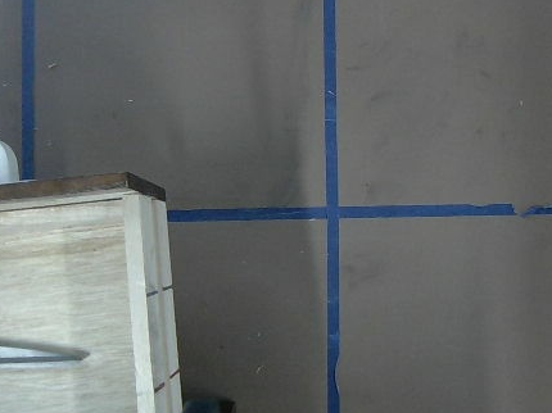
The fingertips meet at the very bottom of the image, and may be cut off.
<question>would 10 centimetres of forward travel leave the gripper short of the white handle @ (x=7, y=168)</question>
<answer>yep</answer>
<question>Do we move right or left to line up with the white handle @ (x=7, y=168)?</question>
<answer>left</answer>
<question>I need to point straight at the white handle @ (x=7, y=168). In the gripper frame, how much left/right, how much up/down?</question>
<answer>left 21.4 centimetres and up 5.3 centimetres</answer>
